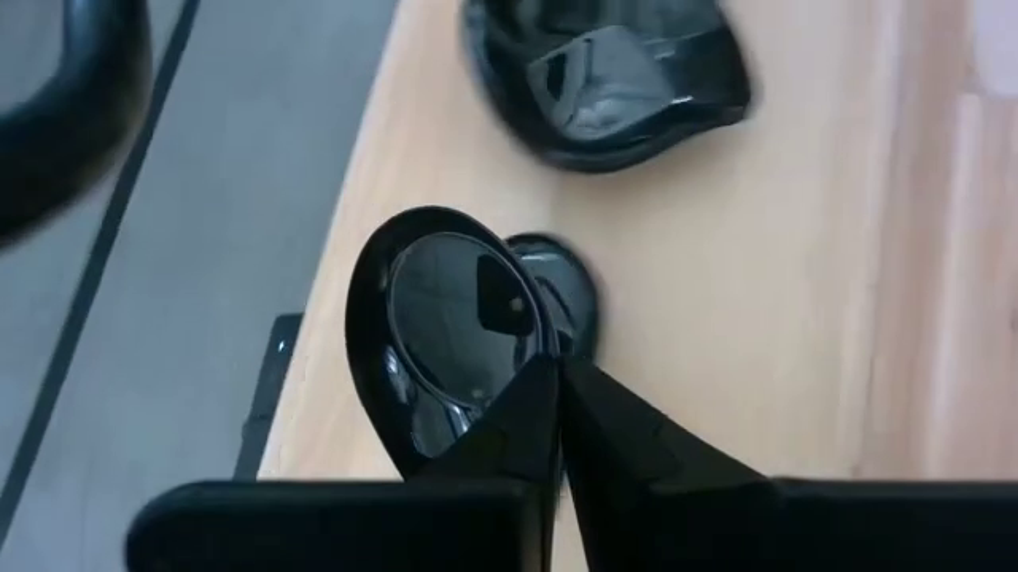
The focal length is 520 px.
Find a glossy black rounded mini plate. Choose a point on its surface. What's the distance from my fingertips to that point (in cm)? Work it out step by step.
Where the fingertips would meet: at (560, 381), depth ≈ 11.0 cm
Glossy black rounded mini plate: at (450, 326), depth ≈ 11.3 cm
Forward = object depth − fingertip depth = 11.3 − 11.0 = 0.3 cm
Right of the fingertips ≈ -2.4 cm
Down from the fingertips ≈ -1.1 cm
Straight-line distance = √(forward² + right² + down²) = √(0.3² + (-2.4)² + (-1.1)²) = 2.7 cm
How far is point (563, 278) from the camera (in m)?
0.190
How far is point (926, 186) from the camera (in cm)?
30.9
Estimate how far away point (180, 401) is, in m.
1.404
